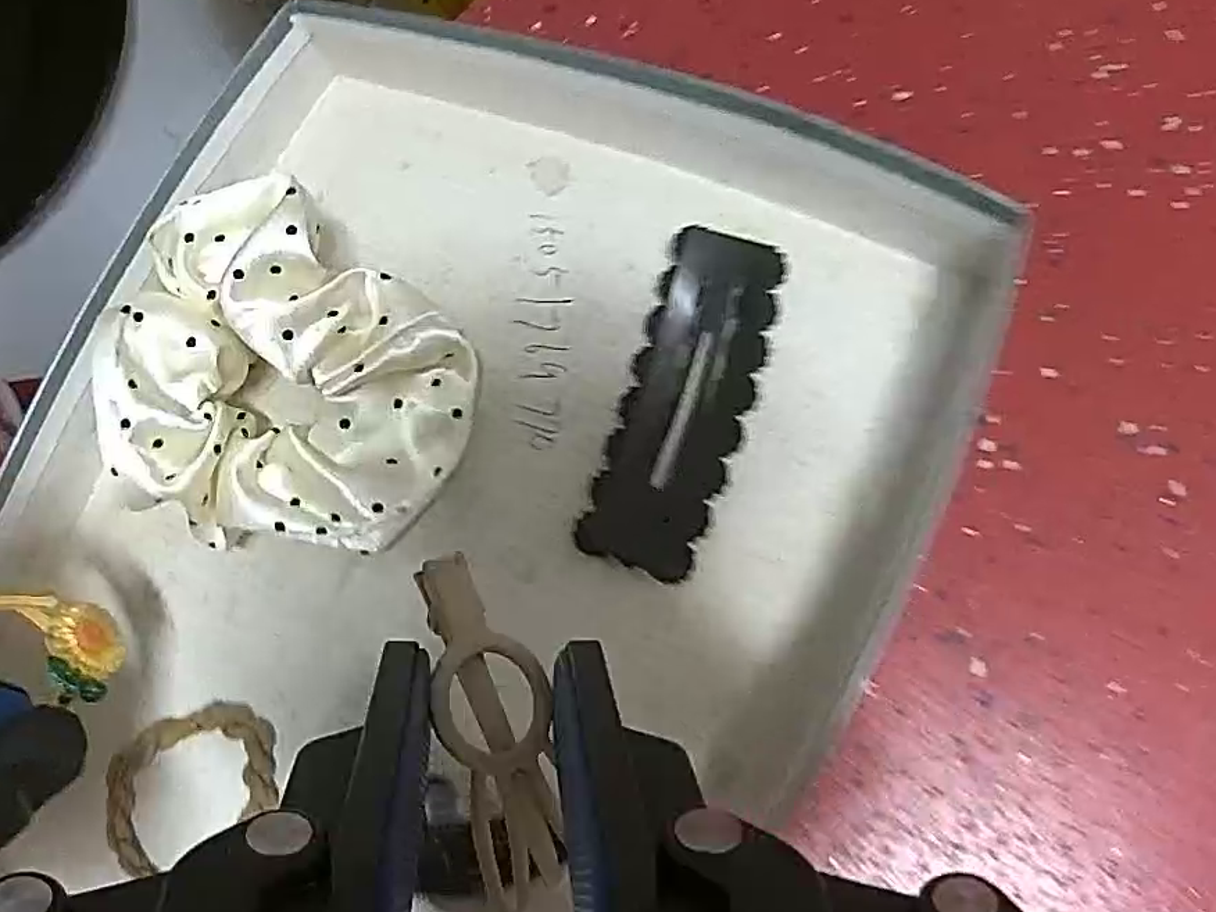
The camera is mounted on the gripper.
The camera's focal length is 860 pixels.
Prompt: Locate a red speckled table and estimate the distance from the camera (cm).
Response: <1133, 65>, 18.2 cm

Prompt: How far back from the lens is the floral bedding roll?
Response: not in this picture

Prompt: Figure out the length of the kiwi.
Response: no kiwi in this image

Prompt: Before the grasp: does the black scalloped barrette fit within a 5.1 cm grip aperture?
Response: yes

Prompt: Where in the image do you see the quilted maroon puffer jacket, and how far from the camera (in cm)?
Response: quilted maroon puffer jacket not visible

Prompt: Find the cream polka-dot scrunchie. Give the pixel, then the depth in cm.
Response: <286, 385>, 20.9 cm

